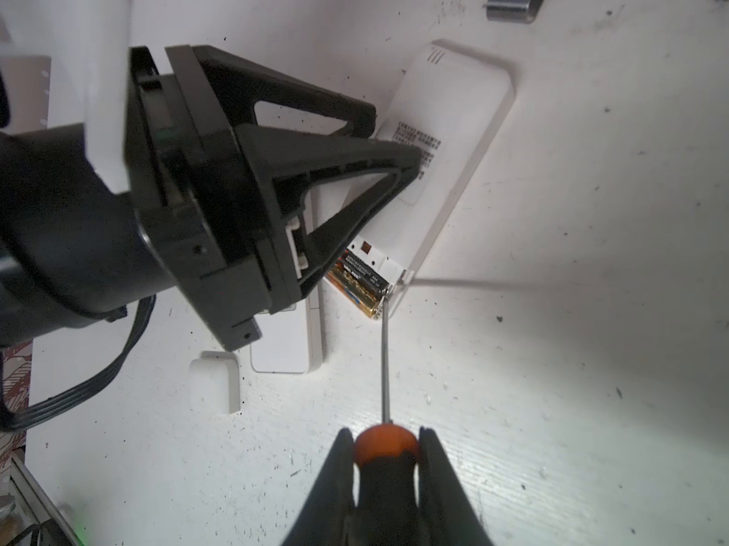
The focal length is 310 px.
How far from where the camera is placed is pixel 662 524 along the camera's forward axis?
0.104 m

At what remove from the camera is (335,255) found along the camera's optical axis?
136 mm

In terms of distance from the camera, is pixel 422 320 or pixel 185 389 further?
pixel 185 389

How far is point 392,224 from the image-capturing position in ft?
0.493

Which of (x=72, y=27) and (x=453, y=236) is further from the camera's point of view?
(x=453, y=236)

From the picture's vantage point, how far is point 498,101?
126mm

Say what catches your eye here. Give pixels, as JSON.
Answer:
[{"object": "screwdriver", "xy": [385, 368]}]

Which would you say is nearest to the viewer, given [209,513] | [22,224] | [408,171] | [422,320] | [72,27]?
[72,27]

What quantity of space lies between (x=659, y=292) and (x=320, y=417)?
18.1 cm

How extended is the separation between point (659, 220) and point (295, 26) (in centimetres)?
24.1

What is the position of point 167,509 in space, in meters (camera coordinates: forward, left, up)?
(0.297, 0.178, -0.202)

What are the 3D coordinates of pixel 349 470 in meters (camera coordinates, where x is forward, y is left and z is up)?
(0.078, 0.003, -0.046)

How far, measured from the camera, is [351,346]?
0.603 ft

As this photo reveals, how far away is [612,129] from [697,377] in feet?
0.298

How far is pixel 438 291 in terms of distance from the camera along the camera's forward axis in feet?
0.504

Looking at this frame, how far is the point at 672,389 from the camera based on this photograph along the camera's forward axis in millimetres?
103

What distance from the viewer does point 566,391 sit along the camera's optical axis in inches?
4.79

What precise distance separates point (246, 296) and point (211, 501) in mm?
243
